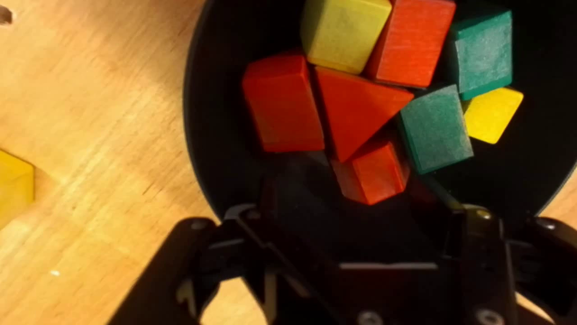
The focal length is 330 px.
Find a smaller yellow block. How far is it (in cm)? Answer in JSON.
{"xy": [492, 109], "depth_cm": 15.6}
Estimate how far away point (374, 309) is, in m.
0.07
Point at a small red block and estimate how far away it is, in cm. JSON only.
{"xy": [277, 89], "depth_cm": 13.9}
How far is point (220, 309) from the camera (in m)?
0.25
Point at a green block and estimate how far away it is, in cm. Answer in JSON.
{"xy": [433, 129], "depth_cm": 14.9}
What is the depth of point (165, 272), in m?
0.09
